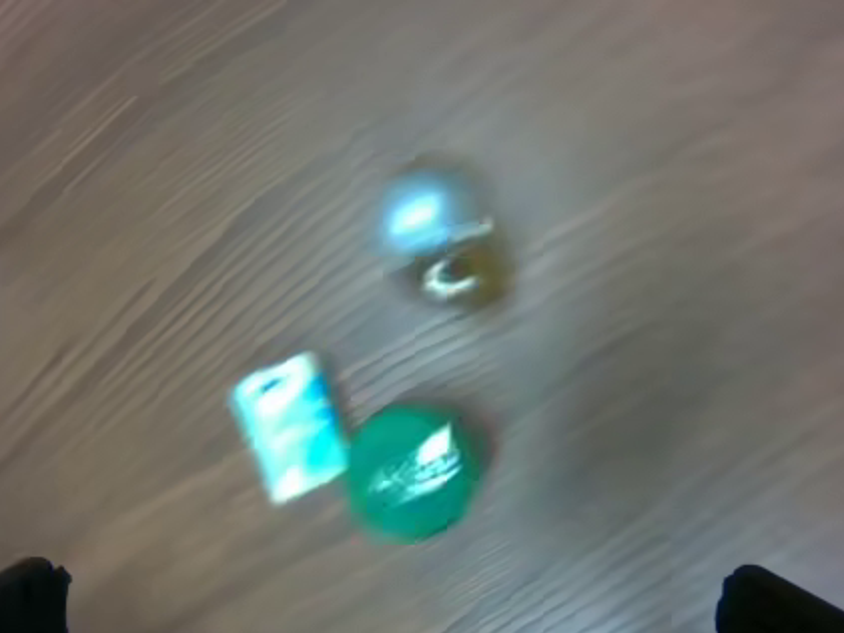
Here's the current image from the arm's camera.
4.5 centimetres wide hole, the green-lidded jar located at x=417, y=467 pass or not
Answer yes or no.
No.
